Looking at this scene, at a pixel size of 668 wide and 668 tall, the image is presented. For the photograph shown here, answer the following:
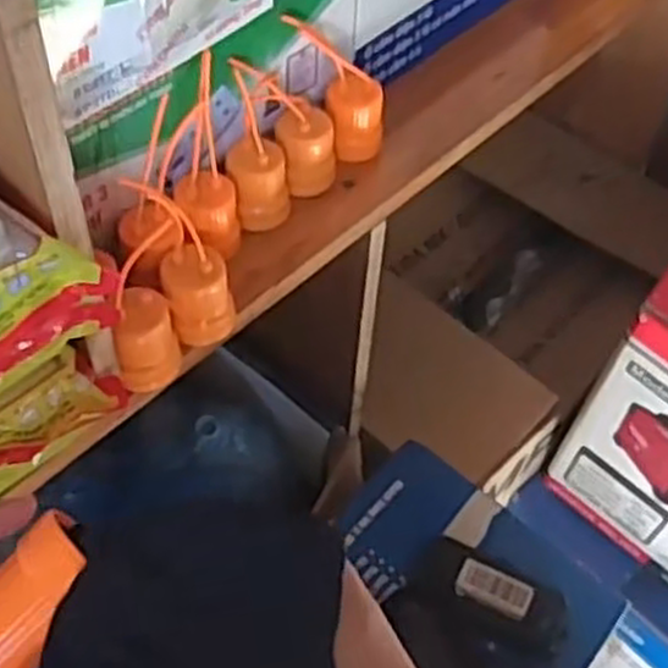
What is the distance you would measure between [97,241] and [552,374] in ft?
1.777

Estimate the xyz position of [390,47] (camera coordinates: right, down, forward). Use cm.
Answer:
(4.1, -20.8, 69.7)

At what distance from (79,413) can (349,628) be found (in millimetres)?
213

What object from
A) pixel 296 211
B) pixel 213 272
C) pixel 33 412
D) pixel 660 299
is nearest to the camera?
pixel 33 412

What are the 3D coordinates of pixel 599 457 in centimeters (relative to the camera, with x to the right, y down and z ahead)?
(23.2, 10.8, 83.8)

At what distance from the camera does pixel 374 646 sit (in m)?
0.316

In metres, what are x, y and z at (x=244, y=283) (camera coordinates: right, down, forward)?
(-0.056, -0.031, 0.591)

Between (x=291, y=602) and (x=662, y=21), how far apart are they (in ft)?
2.753

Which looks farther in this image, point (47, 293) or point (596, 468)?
point (596, 468)

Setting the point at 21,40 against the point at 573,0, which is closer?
the point at 21,40

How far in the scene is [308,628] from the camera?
0.304 metres

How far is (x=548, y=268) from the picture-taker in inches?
41.92

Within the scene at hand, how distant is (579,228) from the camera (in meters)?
1.028

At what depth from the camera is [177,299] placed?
53.4cm

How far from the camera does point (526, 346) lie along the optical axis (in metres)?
0.986

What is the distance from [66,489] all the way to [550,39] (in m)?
0.520

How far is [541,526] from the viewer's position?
2.951 ft

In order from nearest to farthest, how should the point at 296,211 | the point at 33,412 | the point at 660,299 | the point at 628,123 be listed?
the point at 33,412 < the point at 296,211 < the point at 660,299 < the point at 628,123

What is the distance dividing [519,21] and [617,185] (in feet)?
1.164

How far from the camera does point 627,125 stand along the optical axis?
42.62 inches

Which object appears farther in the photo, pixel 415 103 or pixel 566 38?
pixel 566 38

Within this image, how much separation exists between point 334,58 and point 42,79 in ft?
0.985

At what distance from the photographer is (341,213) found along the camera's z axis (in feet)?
2.125
